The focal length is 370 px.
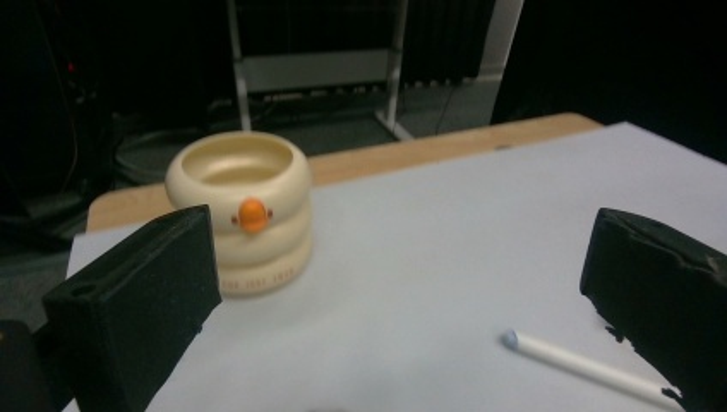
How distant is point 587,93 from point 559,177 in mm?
857

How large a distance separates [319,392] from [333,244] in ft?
0.456

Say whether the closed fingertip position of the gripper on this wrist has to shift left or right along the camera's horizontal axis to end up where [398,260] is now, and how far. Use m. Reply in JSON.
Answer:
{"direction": "right", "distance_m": 0.022}

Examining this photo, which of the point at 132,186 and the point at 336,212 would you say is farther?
the point at 132,186

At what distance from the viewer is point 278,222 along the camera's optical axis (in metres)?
0.258

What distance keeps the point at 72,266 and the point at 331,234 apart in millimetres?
219

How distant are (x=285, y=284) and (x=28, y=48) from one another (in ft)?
3.967

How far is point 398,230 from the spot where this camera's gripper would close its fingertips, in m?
0.259

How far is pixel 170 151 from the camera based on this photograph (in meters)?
1.681

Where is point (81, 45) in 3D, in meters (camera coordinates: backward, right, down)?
(-1.495, -1.143, -0.653)

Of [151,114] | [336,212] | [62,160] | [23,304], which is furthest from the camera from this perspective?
[151,114]

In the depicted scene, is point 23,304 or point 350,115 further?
point 350,115

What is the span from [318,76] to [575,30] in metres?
1.065

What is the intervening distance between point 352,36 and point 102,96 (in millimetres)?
1155

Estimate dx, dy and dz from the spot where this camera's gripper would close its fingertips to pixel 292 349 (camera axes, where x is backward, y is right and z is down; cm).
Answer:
(-14.7, -6.0, 9.2)

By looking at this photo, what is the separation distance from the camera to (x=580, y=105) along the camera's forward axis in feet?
3.875

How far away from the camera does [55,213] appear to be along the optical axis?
4.002ft

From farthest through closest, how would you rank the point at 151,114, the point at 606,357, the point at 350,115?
the point at 350,115 > the point at 151,114 > the point at 606,357

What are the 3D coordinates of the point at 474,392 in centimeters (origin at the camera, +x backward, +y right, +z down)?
(-24.5, 7.3, 12.2)

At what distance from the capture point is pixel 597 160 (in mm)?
521

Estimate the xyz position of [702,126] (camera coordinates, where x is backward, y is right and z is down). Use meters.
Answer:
(-0.834, 0.763, -0.182)

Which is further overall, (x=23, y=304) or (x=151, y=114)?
(x=151, y=114)

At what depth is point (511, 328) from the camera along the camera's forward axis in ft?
0.941

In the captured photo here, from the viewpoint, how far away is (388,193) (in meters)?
0.422

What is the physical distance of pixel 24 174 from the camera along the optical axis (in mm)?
1166

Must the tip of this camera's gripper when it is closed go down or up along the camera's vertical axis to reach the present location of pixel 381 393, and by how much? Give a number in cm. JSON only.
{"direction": "down", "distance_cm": 11.3}

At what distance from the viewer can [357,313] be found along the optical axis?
289mm
